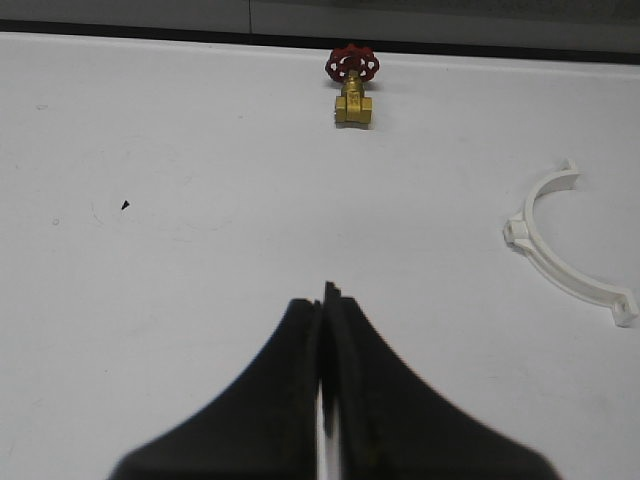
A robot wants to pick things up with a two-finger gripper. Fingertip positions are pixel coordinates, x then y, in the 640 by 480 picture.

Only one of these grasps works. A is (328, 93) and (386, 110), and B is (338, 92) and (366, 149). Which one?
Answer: A

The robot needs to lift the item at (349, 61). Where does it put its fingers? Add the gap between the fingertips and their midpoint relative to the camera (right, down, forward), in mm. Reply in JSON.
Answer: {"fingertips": [[331, 88], [374, 93]], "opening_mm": 41, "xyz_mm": [31, -123, 474]}

